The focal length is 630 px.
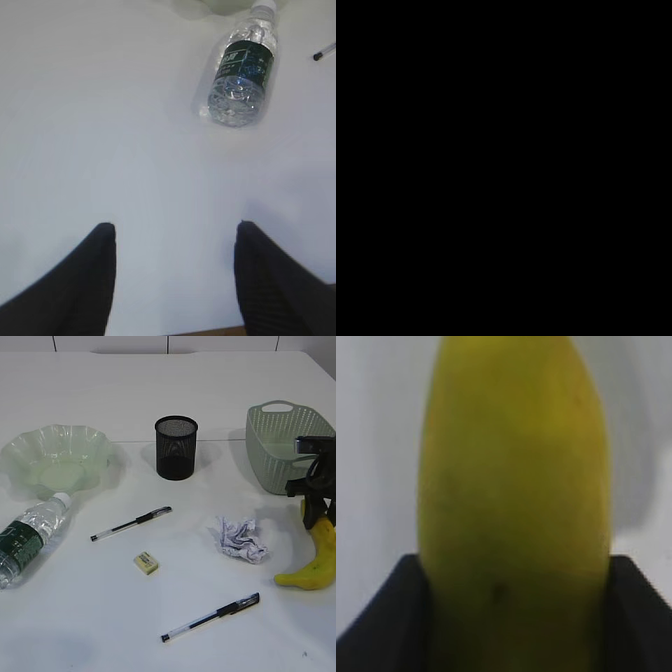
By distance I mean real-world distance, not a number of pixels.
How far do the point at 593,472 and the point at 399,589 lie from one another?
3.6 cm

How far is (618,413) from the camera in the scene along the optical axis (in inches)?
4.82

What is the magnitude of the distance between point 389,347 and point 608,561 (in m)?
0.057

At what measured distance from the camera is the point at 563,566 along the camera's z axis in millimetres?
94

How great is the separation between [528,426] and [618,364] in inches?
1.54

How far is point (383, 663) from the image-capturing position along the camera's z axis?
0.083 m

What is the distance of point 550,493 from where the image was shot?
9.0 centimetres

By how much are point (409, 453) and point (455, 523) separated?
0.041 metres

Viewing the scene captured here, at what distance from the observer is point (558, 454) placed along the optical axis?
8.9 cm

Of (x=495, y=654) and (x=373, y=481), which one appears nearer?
(x=495, y=654)

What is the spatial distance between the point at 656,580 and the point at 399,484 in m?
0.059

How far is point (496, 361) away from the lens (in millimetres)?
88

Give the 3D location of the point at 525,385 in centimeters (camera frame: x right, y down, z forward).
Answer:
(0.3, -1.7, 8.8)

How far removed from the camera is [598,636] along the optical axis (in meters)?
0.103

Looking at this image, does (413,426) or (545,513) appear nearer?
(545,513)

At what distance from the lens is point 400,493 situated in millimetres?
132

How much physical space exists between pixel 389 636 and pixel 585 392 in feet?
0.150

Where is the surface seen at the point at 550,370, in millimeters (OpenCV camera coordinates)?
(7, -19, 90)

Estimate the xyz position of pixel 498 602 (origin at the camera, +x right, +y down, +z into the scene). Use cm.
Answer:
(-0.1, 1.4, 9.4)

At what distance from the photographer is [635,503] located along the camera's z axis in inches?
5.14

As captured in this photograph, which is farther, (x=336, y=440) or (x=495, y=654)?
(x=336, y=440)
